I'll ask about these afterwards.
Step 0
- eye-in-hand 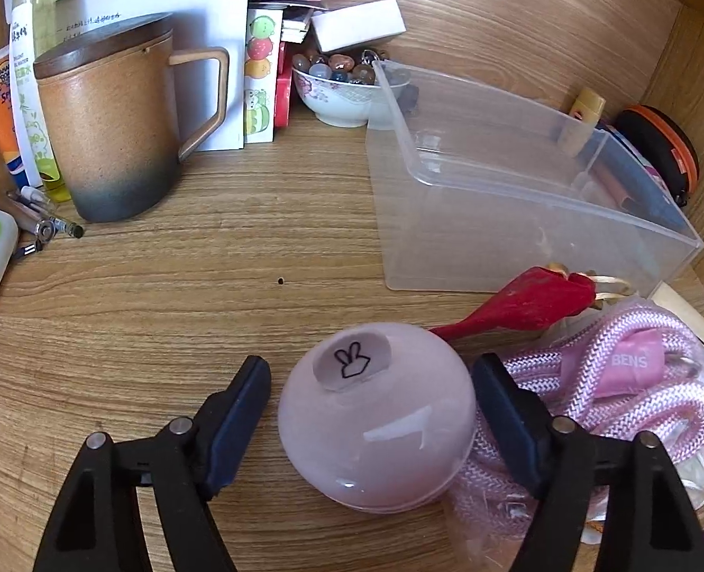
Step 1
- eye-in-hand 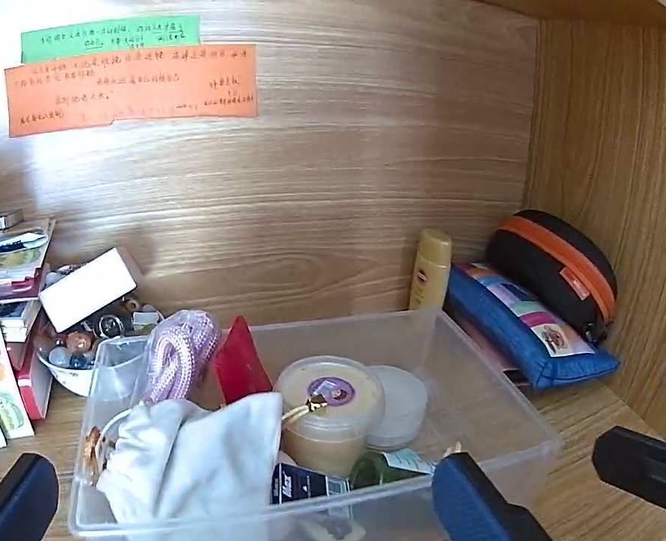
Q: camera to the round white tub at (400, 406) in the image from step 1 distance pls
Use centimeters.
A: approx. 31.3 cm
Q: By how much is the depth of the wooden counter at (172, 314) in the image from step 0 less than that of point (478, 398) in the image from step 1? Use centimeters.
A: 16.3 cm
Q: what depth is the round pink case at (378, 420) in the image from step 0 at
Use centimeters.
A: approx. 7.8 cm
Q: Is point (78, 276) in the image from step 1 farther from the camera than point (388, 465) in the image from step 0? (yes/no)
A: yes
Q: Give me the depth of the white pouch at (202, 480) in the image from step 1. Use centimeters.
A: approx. 17.9 cm
